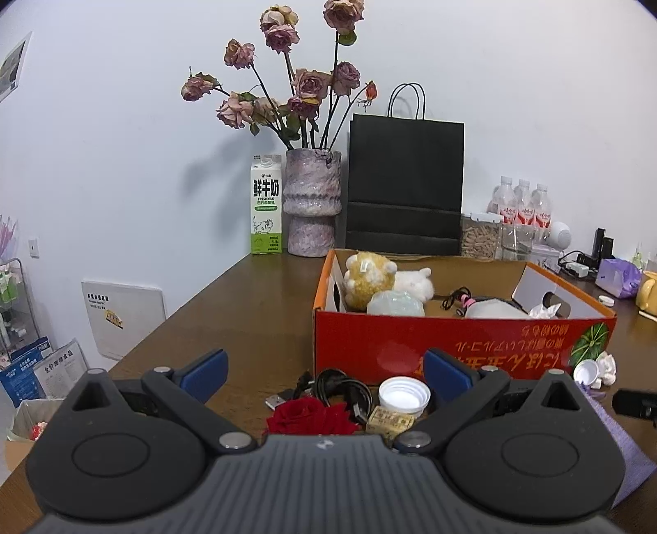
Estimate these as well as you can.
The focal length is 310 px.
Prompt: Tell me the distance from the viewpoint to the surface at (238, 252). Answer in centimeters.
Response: I'd estimate 83.4 cm.

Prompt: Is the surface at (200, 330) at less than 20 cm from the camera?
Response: nope

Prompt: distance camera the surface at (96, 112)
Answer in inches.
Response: 29.1 in, roughly.

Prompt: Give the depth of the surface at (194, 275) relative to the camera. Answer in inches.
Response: 34.2 in.

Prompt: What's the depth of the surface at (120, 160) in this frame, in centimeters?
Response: 78.5 cm or so.

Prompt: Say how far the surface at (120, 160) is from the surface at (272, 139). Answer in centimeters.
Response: Best guess: 53.4 cm.

